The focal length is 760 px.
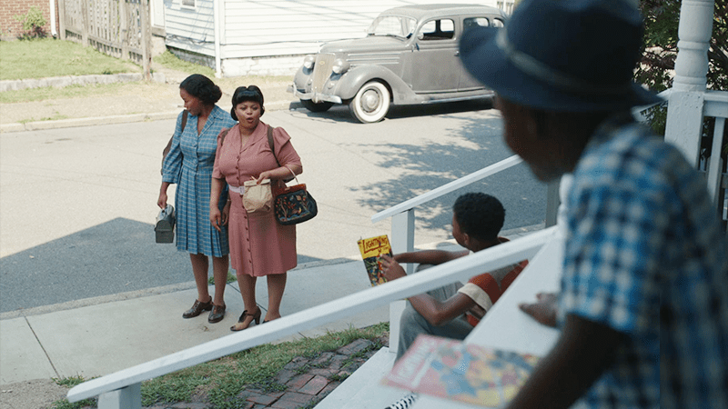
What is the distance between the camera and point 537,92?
1202 millimetres

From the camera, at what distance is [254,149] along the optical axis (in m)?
5.53

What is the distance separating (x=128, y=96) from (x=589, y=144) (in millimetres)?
15554

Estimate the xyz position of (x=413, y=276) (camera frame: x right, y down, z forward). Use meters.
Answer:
(0.12, 0.17, 1.78)

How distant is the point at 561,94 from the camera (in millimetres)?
1187

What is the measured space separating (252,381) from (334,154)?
7.53m

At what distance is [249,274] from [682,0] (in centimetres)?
344

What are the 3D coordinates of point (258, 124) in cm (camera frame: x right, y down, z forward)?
(-79, -60, 564)

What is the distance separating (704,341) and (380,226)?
738cm

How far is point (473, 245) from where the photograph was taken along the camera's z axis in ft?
11.4

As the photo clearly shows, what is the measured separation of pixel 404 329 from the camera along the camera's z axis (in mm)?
3486

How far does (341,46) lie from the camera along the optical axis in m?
14.5

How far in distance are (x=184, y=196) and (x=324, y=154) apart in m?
5.88

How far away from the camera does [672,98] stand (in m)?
4.04

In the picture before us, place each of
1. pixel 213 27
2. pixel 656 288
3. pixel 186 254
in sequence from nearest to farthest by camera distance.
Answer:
pixel 656 288 < pixel 186 254 < pixel 213 27

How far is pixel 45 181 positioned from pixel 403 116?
7458 mm

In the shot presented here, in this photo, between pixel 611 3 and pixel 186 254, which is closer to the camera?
pixel 611 3

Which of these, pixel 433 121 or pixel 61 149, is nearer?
pixel 61 149

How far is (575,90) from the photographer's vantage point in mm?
1180

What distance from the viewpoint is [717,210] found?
410 cm

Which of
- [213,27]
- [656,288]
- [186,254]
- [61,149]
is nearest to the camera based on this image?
[656,288]

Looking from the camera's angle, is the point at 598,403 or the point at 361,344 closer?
the point at 598,403

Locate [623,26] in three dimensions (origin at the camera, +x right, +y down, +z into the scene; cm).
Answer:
(40, -28, 117)
